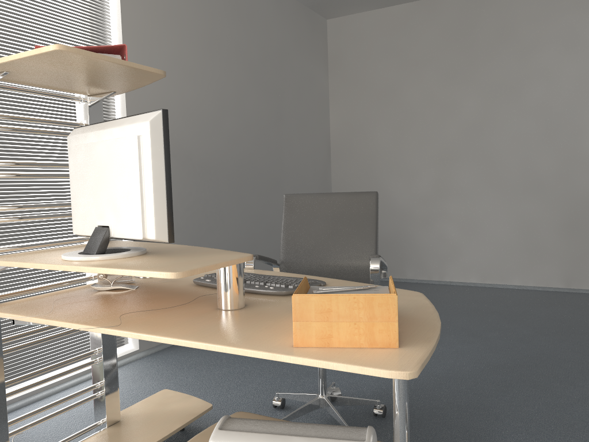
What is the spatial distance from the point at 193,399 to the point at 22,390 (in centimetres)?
76

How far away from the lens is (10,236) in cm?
266

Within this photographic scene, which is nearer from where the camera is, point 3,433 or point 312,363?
point 312,363

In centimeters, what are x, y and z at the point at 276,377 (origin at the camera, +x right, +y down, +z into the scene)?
(-10, 89, 291)

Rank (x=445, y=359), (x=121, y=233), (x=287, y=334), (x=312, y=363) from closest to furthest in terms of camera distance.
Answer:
(x=312, y=363) < (x=287, y=334) < (x=121, y=233) < (x=445, y=359)

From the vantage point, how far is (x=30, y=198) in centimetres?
276

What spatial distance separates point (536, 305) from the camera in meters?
4.36

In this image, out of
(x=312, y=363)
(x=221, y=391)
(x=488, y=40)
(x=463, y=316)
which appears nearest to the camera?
(x=312, y=363)

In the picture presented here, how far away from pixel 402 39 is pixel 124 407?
4558 mm

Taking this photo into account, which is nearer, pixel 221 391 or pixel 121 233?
pixel 121 233

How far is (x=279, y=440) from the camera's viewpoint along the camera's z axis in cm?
132

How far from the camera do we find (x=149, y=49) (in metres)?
3.43

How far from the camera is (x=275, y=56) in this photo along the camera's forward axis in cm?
486

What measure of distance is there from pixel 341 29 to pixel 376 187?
1.84 metres

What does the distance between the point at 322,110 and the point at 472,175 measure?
1.79 meters

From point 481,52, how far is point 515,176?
1.29 metres

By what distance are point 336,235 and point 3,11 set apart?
206cm

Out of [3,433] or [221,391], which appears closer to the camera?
[3,433]

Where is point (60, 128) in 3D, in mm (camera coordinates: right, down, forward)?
(-1339, -532, 2920)

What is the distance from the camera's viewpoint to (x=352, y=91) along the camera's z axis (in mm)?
5784

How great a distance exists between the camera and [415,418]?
2346 millimetres

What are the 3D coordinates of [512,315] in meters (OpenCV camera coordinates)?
(1.74, 0.76, 4.07)

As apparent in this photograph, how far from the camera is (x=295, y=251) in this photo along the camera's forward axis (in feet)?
8.30
